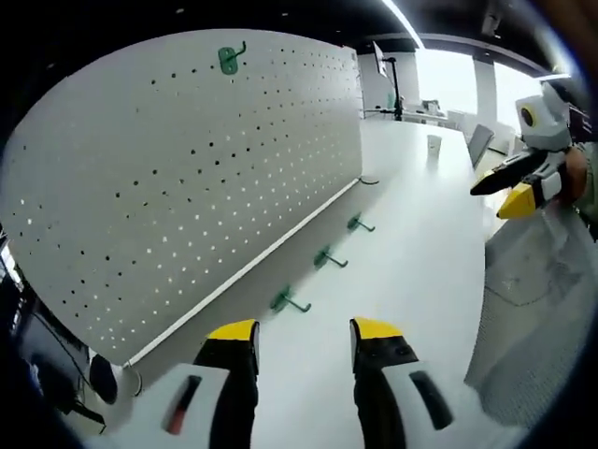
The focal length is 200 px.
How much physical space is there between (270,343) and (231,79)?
13.12 inches

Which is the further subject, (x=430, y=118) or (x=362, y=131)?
(x=430, y=118)

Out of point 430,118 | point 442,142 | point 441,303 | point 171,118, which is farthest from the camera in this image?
point 430,118

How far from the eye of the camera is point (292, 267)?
30.7cm

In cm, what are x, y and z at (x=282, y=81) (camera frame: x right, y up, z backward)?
(-3.1, 22.9, -24.7)

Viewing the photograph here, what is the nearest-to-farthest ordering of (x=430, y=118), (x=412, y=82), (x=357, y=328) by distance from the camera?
(x=357, y=328), (x=430, y=118), (x=412, y=82)

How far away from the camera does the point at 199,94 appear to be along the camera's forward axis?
0.169 m

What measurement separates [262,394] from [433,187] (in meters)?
0.567

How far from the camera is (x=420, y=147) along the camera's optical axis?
75.4 cm

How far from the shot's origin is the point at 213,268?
26.3cm

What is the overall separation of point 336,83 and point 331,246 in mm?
343

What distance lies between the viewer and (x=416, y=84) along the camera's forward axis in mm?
3504

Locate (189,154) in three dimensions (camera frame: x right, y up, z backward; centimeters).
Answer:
(-13.1, 8.5, -19.1)

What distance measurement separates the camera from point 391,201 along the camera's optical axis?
0.414m

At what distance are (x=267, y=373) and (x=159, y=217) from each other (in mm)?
215

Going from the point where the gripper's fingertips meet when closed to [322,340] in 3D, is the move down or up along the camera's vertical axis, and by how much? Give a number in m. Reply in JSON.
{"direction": "down", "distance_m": 0.079}

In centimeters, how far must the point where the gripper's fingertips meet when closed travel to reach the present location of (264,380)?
13.0

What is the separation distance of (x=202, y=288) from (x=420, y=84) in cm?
594.1

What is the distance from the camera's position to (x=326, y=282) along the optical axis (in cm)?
27.3

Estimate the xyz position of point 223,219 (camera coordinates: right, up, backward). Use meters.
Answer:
(-0.107, 0.013, -0.256)

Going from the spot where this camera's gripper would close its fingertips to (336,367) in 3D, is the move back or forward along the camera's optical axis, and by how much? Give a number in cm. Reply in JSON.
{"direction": "forward", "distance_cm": 4.9}

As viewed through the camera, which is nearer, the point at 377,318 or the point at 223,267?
the point at 377,318

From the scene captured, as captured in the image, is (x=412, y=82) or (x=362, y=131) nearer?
(x=362, y=131)

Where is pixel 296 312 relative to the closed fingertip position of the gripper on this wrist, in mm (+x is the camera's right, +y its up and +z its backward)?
(-5, -58, -115)

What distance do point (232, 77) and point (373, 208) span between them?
35.8 cm

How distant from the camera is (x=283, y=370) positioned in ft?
0.581

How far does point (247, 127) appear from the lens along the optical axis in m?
0.236
